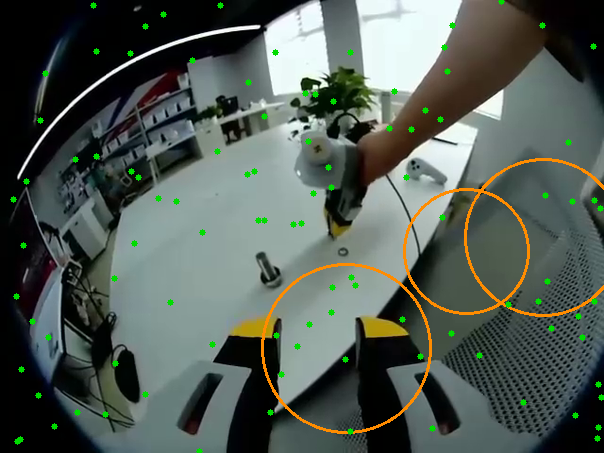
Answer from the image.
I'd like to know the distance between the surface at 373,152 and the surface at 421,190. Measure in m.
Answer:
0.326
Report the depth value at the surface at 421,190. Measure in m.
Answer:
0.495
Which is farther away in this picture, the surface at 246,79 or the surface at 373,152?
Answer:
surface at 246,79
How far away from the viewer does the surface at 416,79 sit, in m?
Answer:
1.677
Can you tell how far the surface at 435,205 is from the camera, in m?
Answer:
0.441
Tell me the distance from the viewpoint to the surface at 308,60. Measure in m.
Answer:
2.598
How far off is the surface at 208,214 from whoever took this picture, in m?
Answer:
0.526
